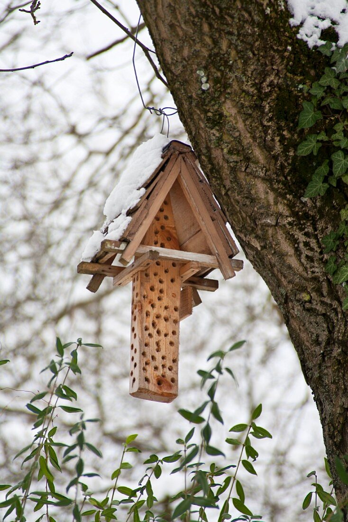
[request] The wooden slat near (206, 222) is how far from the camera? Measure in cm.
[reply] Roughly 126.5 cm
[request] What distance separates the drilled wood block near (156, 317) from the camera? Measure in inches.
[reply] Roughly 49.0 in
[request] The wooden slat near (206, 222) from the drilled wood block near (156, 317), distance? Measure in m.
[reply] Roughly 0.160 m
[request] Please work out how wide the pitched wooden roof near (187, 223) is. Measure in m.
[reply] Roughly 0.234 m
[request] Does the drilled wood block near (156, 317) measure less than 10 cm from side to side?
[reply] Yes
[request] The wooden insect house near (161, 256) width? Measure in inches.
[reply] Roughly 9.3 in
